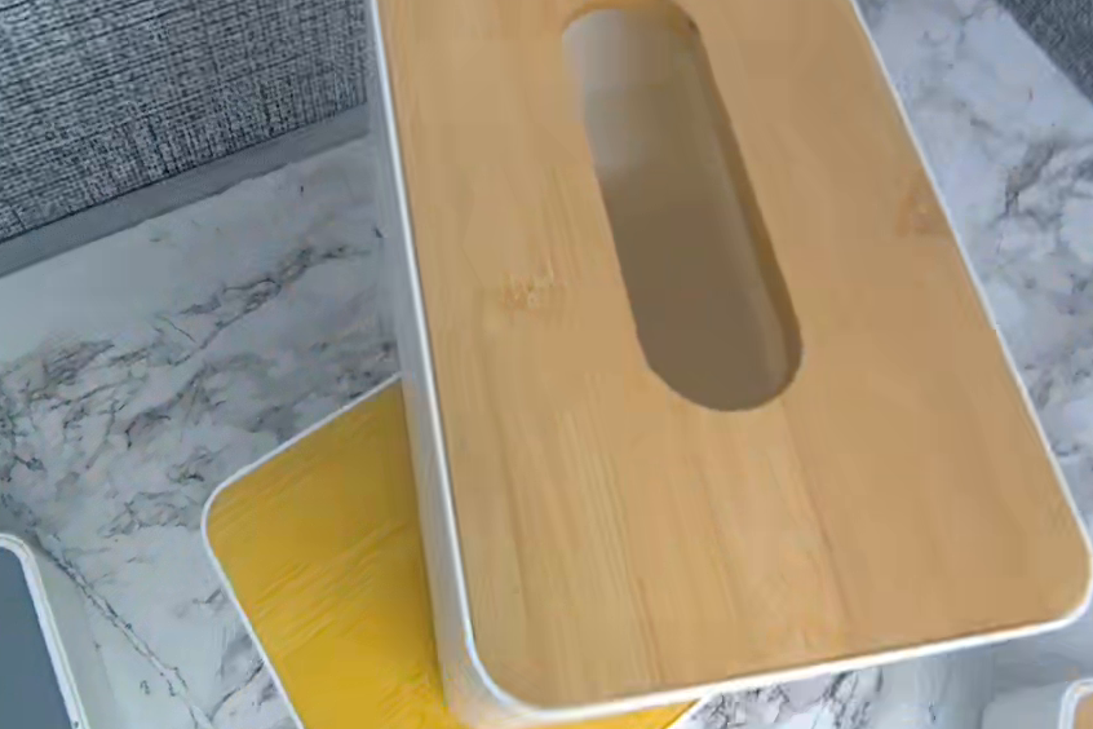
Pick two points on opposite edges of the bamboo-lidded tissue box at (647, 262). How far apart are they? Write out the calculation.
True span ~ 12.6 cm
Edge pixels: (395, 307), (944, 210)
Apparent span = sqrt((944 - 395)**2 + (307 - 210)**2) = 558 px
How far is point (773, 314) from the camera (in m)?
0.190
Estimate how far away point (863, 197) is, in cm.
19.6
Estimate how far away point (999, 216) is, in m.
0.562
